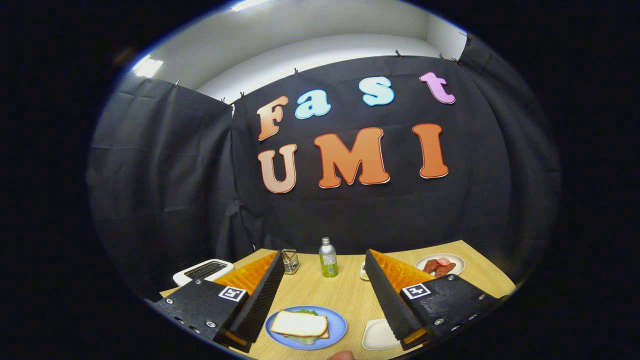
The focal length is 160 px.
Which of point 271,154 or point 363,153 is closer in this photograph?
point 363,153

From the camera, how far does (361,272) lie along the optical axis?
0.535m

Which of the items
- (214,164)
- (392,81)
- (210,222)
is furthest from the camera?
(214,164)

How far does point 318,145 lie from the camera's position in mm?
890

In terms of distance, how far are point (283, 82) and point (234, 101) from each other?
641mm

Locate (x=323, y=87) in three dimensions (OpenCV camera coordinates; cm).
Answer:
(-0.8, -73.5, 88.2)

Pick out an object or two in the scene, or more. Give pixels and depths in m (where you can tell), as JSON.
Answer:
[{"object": "green label", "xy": [327, 257], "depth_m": 0.534}, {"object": "blue plate", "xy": [337, 328]}, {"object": "small white tray", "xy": [377, 335]}, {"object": "small white dish", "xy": [362, 272]}, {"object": "white toaster", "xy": [202, 271], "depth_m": 0.317}, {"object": "small wire holder", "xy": [290, 261]}]

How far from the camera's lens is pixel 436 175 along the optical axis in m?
0.667

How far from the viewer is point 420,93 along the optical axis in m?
0.659

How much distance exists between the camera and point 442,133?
2.090 feet

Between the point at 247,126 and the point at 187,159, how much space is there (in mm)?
568

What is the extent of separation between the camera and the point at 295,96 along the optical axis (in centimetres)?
96.6

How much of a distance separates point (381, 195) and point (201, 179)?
3.913ft

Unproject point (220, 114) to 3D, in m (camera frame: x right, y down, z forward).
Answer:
(-0.969, -0.767, 1.158)

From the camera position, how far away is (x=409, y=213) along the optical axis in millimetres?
721

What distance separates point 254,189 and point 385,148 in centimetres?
91.9

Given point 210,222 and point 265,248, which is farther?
point 265,248

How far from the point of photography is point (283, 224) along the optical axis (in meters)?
1.019
